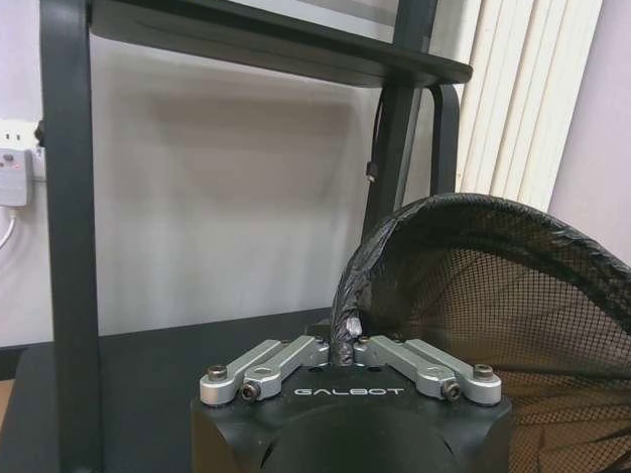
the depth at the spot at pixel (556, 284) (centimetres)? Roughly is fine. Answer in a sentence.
The camera sees the spot at pixel (556, 284) at a depth of 27 centimetres.
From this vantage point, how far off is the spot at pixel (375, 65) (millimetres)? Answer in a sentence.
The camera sees the spot at pixel (375, 65) at a depth of 529 millimetres.
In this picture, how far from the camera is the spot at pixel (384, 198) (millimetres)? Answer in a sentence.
The distance from the camera to the spot at pixel (384, 198) is 776 millimetres.
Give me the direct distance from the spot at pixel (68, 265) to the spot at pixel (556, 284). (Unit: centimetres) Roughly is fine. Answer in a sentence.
Measured in 3D, the distance from the spot at pixel (68, 265) to the spot at pixel (556, 284) is 44 centimetres.
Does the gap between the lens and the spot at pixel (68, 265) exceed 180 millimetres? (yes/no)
yes
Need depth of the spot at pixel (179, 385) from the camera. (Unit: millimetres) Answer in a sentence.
In camera coordinates, the spot at pixel (179, 385) has a depth of 593 millimetres.
